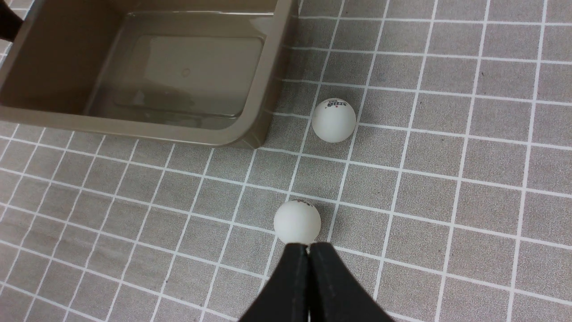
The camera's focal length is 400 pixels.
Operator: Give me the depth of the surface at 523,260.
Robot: 30.9 cm
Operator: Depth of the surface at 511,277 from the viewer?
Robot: 30.7 cm
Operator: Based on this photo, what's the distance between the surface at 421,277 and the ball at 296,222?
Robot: 10.9 cm
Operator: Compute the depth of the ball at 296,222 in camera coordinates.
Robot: 33.1 cm
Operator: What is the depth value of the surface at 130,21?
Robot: 52.8 cm
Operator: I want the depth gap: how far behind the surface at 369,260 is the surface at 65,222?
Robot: 11.8 cm
